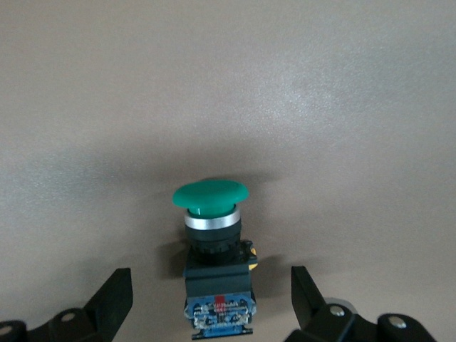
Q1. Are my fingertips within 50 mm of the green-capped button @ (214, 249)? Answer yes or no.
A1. yes

